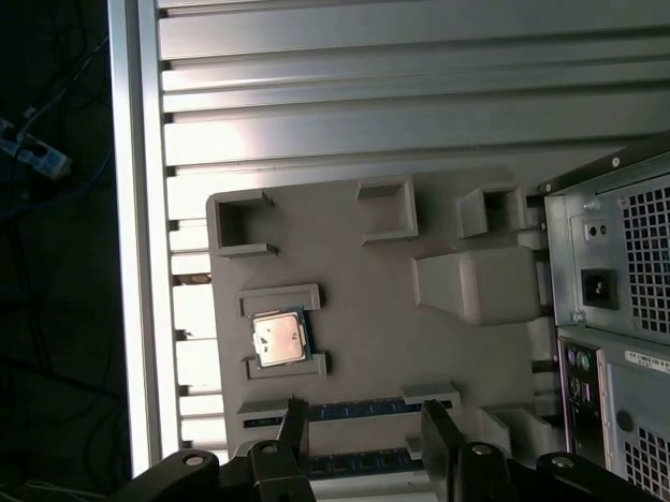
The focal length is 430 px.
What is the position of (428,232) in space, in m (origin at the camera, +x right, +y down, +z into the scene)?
(0.066, -0.013, 0.300)

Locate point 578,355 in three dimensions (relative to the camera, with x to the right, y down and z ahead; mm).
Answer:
(156, 67, 269)

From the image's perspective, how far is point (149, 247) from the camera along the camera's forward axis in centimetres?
30.9

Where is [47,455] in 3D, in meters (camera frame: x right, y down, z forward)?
(-0.775, 0.552, 1.129)

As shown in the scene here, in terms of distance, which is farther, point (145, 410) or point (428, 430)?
point (145, 410)

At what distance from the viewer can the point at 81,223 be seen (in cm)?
114.5

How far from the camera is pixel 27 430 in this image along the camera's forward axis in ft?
3.709

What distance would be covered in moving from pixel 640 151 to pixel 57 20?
1.441 m

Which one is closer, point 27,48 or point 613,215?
point 613,215

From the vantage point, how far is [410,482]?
0.992 ft

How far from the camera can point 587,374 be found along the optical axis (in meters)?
0.259

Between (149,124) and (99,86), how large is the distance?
1.051 m

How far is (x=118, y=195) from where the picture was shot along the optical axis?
309 millimetres

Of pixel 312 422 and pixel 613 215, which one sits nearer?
pixel 613 215

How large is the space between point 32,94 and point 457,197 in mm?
1308

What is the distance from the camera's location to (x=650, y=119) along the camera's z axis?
1.013 ft

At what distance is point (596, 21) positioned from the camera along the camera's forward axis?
0.312 metres

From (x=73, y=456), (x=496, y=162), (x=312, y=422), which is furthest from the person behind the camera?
(x=73, y=456)

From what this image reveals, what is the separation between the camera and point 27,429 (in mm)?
1131

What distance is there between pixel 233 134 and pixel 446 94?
6.23 inches

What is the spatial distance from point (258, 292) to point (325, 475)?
128 mm

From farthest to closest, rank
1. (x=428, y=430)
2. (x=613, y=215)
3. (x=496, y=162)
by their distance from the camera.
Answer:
(x=496, y=162) > (x=613, y=215) > (x=428, y=430)

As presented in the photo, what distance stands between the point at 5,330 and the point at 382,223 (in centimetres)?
126.6
